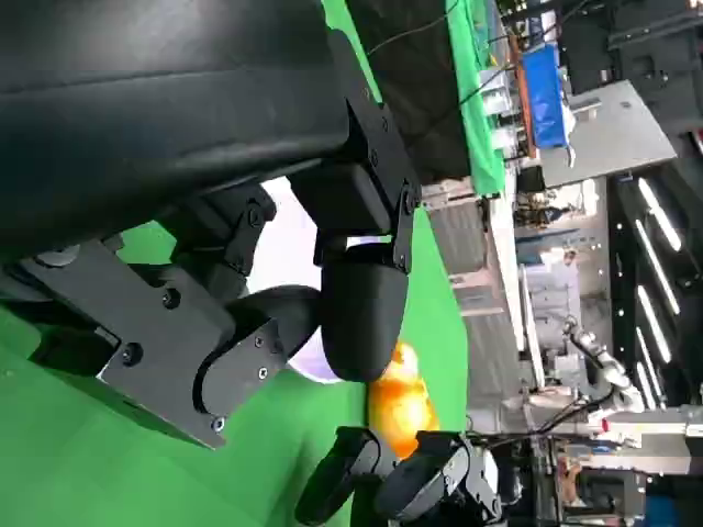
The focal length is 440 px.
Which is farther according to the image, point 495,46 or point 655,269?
point 655,269

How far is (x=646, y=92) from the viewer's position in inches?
80.00

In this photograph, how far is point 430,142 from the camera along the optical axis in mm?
1050

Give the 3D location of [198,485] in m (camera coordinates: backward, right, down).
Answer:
(-0.194, -0.072, 0.100)

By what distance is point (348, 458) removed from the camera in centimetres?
25.2

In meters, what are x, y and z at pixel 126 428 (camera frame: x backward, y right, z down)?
(-0.167, -0.090, 0.064)

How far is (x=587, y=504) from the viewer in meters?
2.701

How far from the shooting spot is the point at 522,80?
106.1 cm

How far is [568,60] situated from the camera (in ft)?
7.050

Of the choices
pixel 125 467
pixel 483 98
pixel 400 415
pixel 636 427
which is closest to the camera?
pixel 125 467

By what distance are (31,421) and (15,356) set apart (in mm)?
22

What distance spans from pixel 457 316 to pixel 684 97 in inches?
79.46

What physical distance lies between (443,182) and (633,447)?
219.6 cm

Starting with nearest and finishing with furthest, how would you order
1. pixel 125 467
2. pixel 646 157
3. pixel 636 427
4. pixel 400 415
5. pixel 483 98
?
pixel 125 467
pixel 400 415
pixel 483 98
pixel 646 157
pixel 636 427

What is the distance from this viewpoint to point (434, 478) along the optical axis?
9.11 inches

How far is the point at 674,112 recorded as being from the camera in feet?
6.582

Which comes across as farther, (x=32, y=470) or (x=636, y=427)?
(x=636, y=427)

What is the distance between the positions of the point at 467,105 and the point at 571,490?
2734 mm

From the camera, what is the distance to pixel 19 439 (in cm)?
13.4

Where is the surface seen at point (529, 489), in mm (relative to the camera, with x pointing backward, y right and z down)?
(-2531, 1019, 1329)

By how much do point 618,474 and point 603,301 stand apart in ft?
8.521

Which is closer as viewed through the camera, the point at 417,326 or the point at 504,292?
the point at 417,326

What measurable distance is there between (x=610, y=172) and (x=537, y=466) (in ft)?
6.505
